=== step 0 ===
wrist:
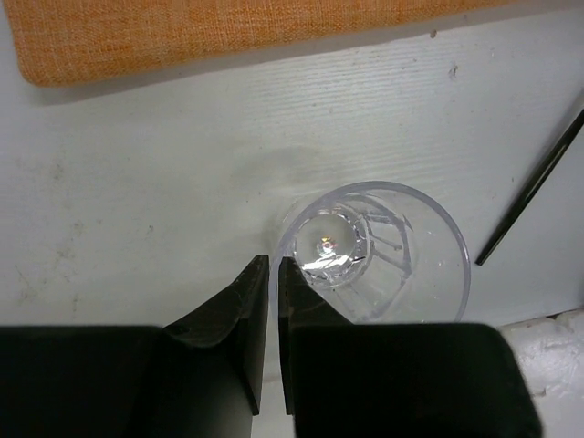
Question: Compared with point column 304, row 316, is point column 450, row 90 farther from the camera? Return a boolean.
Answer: true

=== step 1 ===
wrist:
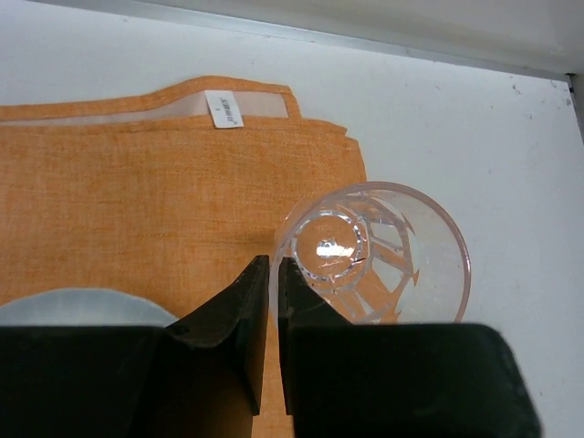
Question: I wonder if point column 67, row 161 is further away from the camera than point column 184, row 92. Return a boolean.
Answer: false

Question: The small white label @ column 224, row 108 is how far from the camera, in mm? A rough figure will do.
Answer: 305 millimeters

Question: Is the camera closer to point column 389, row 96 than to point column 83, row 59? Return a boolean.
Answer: false

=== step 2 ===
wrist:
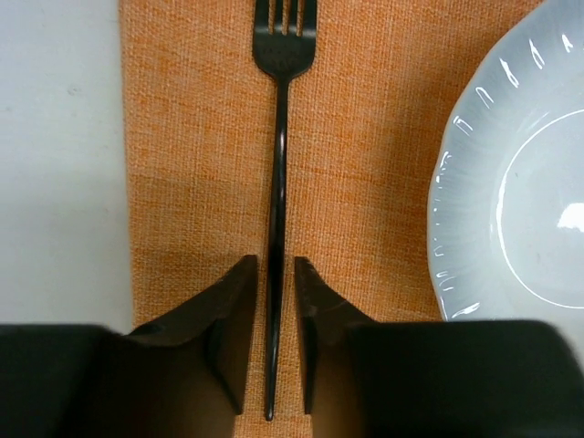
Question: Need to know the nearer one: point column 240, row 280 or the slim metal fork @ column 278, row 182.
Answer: point column 240, row 280

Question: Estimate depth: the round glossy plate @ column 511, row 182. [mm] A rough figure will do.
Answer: 149 millimeters

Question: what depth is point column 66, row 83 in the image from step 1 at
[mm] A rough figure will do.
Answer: 281 millimeters

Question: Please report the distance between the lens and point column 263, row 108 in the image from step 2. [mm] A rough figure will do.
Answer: 149 millimeters

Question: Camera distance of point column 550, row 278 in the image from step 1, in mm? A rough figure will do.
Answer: 417 millimeters

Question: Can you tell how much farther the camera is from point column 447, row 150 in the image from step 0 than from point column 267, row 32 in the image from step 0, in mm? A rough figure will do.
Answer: 36 millimeters

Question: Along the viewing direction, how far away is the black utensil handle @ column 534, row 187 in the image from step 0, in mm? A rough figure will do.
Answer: 242 millimeters

